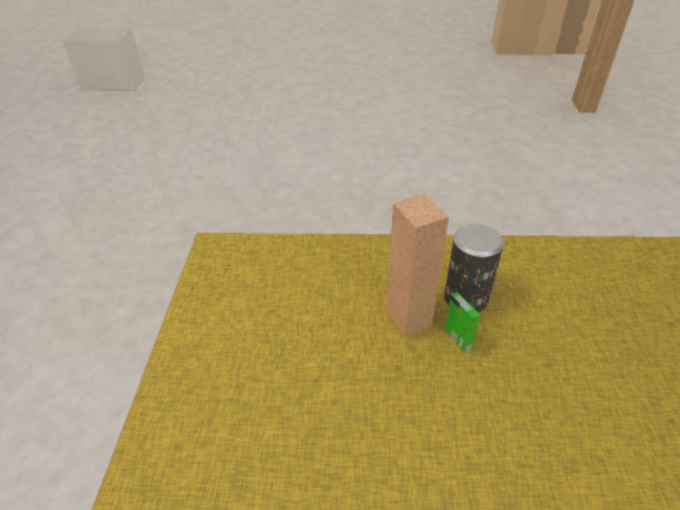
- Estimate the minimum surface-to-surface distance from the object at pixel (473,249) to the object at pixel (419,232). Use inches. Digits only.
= 1.6
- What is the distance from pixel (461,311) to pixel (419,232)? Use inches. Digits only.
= 5.6
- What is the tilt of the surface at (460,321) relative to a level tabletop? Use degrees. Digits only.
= 90
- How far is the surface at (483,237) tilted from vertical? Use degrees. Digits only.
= 90
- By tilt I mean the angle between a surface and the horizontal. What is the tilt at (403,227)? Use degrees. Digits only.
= 90
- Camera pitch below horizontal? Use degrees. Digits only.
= 42
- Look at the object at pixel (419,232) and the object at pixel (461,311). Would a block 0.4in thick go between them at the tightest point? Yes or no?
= yes
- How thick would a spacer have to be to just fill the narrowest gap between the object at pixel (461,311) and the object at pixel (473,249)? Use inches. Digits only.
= 1.2
